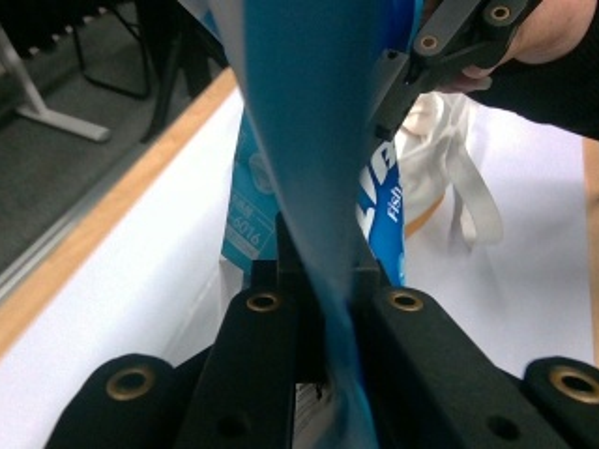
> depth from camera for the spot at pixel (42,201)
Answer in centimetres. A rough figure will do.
137 cm.
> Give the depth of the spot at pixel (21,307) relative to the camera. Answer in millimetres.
415 mm.
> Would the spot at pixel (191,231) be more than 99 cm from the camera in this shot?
No.
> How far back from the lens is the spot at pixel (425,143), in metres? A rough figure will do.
0.37 m.
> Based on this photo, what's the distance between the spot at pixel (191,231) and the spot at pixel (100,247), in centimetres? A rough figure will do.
11 cm.
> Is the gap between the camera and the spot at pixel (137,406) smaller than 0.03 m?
No.
